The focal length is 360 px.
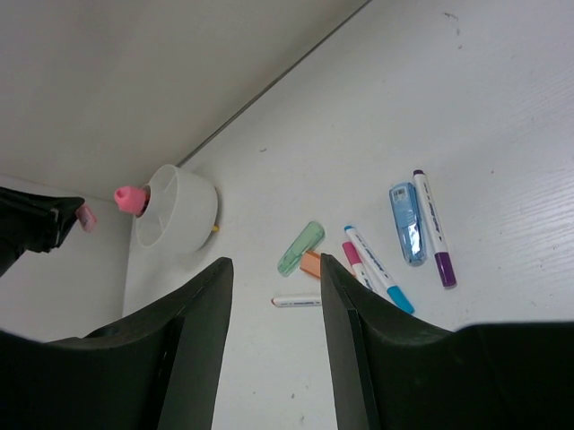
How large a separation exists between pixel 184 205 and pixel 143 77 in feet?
0.836

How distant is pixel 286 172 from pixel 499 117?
0.285m

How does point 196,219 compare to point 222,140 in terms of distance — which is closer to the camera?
point 196,219

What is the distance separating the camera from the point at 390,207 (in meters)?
0.386

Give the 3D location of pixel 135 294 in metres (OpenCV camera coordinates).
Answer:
(-0.342, 0.172, 0.790)

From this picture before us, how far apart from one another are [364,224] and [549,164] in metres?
0.180

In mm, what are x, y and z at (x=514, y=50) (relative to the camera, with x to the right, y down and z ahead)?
(217, -161, 336)

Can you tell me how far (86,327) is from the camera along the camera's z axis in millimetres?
802

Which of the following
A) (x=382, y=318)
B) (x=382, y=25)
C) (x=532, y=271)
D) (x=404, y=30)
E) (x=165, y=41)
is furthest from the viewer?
(x=165, y=41)

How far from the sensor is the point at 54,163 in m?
0.799

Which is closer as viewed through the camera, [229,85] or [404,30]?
[404,30]

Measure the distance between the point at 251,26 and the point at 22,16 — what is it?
327 millimetres

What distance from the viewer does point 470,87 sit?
0.358 meters

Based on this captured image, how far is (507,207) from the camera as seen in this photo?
304mm

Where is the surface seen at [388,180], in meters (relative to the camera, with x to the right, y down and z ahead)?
(0.112, -0.042, 0.396)

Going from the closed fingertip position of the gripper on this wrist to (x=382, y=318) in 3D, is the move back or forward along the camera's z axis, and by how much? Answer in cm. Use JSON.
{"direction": "back", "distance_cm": 6.9}

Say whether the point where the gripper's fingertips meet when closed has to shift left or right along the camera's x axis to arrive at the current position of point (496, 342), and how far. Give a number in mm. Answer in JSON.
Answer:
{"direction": "right", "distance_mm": 24}

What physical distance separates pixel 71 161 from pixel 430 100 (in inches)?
30.35

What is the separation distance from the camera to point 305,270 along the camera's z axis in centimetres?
43.3

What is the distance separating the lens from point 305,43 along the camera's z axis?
0.593 meters

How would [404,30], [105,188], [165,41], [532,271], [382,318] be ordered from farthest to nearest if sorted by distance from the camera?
[105,188]
[165,41]
[404,30]
[532,271]
[382,318]

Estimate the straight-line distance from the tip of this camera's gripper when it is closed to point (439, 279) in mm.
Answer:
233

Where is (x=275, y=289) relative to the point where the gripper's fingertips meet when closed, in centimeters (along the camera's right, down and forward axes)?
(-1.2, 7.8, 32.7)

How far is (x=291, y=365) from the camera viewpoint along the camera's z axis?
1.389ft

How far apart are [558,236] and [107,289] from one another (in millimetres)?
903

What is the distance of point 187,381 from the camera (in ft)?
0.254

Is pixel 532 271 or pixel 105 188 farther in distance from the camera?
pixel 105 188
